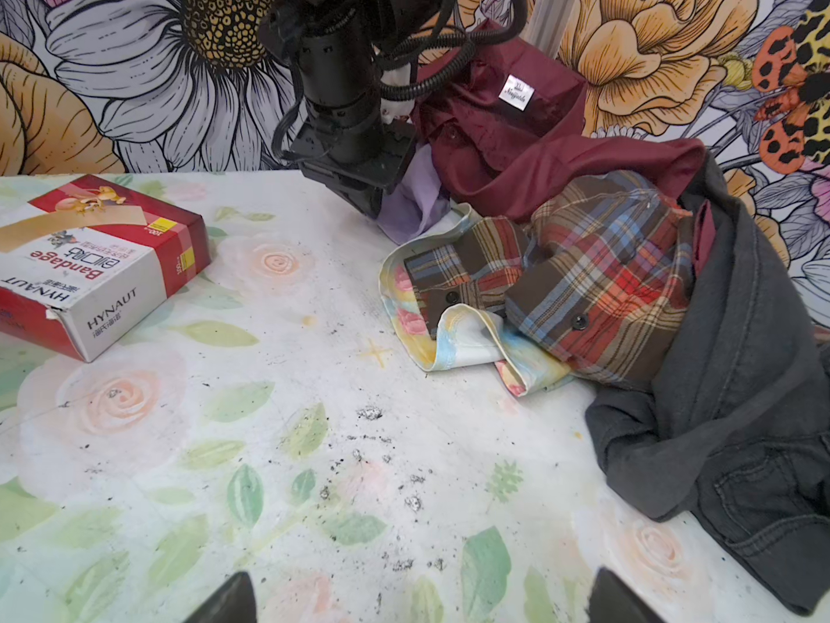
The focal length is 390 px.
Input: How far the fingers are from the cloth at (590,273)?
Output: 27.1 cm
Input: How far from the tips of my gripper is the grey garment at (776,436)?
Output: 28.1 cm
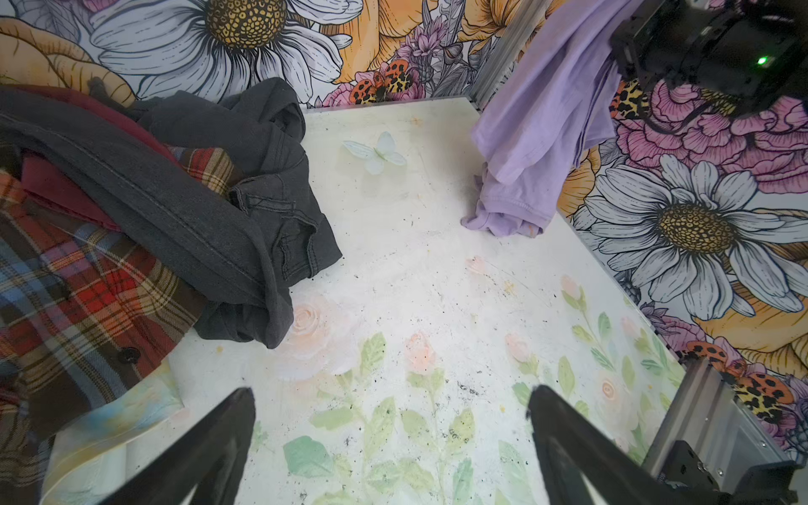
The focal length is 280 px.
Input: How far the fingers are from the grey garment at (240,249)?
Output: 19.9 cm
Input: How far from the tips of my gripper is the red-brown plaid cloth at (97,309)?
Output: 24.5 cm
